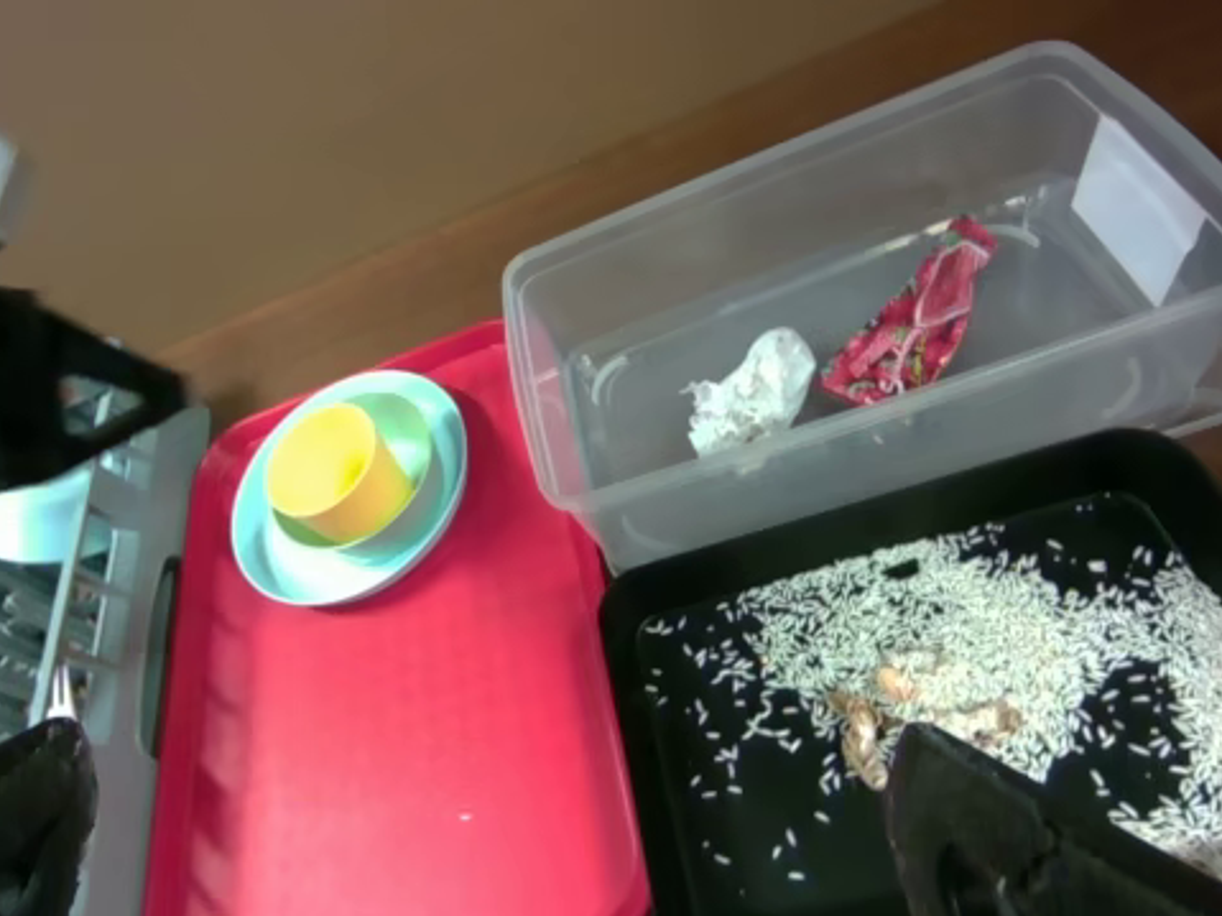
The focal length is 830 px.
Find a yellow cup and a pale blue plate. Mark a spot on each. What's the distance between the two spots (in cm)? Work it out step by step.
Yellow cup: pixel (335, 480), depth ~ 47.2 cm
Pale blue plate: pixel (307, 575), depth ~ 55.4 cm
Gap across the image ~ 7.4 cm
Depth gap = 55.4 - 47.2 = 8.2 cm
Total distance = sqrt(gap across the image**2 + depth gap**2) = sqrt(7.4**2 + 8.2**2) = 11.0 cm
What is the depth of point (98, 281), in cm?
73.1
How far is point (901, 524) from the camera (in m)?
0.408
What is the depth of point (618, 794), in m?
0.406
